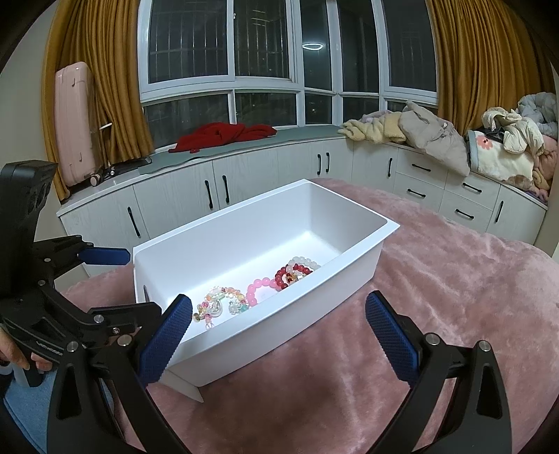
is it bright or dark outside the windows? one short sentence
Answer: it looks dark outside the windows.
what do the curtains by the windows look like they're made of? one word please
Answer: fabric
please estimate depth for the pink blanket at (454,279)
Give it in centimeters.
Answer: ~24.4 centimeters
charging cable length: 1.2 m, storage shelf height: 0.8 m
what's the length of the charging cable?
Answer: 1.2 m
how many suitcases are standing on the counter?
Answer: just one
If I'm looking through this camera, how far away is the spot at (337,373), in centimeters?
Answer: ~17.8 centimeters
